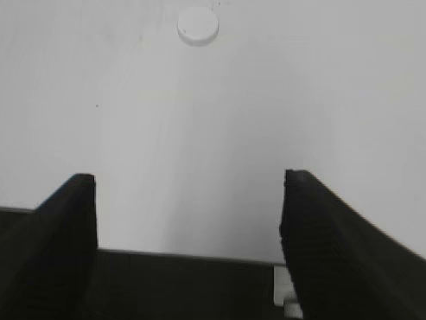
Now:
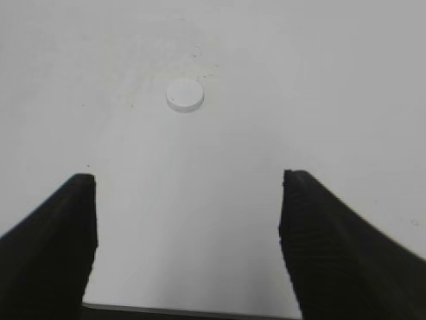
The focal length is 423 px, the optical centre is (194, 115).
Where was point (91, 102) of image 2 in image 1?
[95, 33]
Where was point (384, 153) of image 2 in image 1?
[416, 93]
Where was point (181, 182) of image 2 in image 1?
[192, 124]
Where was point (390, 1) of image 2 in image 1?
out of view
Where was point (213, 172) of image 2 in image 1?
[227, 113]
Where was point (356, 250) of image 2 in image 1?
on the gripper
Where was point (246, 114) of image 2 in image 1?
[265, 48]
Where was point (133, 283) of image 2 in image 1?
[142, 227]
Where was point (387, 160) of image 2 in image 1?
[418, 101]
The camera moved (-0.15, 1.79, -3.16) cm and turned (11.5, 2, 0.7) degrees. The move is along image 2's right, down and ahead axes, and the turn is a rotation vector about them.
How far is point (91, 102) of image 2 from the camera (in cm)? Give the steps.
Match in image 1: (95, 33)
Lens distortion: small
Without the rotation = (95, 33) rotated by (-11.5, -2, -0.7) degrees = (81, 120)
Shift in y = 120 - 102 = 18 px
Pixels from centre = 120 - 115 = 5 px
Depth = (focal length * move down - pixels from centre * move ahead) / shift = (423 * 1.79 - 5 * (-3.16)) / 18 = (757.17 - (-15.8)) / 18 = 772.97 / 18 = 42.9 cm
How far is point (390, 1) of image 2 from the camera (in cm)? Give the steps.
Match in image 1: out of view, so can't triangulate
Depth: about 54.3 cm
